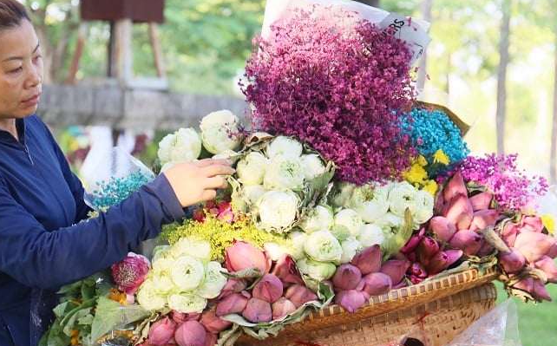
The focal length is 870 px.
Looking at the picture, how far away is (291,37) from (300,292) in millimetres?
541

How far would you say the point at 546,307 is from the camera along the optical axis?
25.1ft

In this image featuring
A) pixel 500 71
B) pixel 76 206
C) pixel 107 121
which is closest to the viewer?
pixel 76 206

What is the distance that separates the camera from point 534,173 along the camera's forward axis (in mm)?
2053

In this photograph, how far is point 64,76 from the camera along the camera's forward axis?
17.7 metres

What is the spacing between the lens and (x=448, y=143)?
193cm

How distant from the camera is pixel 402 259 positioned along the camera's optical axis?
176 centimetres

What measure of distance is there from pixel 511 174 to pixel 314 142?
1.67ft

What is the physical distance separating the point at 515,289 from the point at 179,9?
14971 mm

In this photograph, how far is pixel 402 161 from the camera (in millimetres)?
1803

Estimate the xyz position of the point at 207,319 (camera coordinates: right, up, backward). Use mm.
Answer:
(-130, -271, -1594)

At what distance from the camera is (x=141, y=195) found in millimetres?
1607

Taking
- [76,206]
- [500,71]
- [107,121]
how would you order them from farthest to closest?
1. [500,71]
2. [107,121]
3. [76,206]

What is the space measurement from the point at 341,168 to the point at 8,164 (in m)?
0.67

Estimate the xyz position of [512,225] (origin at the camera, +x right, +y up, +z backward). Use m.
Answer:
(0.49, -0.11, -1.88)

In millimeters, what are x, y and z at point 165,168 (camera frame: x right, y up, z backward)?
(-236, 9, -1807)

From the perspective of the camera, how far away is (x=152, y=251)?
1.74m

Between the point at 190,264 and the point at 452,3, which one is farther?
the point at 452,3

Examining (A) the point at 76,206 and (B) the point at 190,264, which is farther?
(A) the point at 76,206

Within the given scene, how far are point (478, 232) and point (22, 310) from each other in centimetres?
96

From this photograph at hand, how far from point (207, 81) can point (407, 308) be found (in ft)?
77.0

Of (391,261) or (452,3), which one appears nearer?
(391,261)

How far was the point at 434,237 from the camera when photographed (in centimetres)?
180
